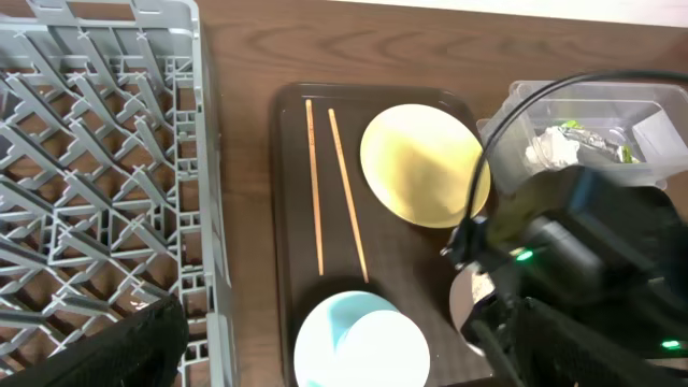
### Does the black tray seen at (412, 274) have to be shifted right or left in the frame to come in line with the gripper?
left

### How should the gripper move sideways to line up with the yellow plate seen at (421, 149): to the left or to the right?
right

### With respect to the image's vertical axis, is the black tray seen at (412, 274) displaced down or up from the yellow plate seen at (421, 149)?
down

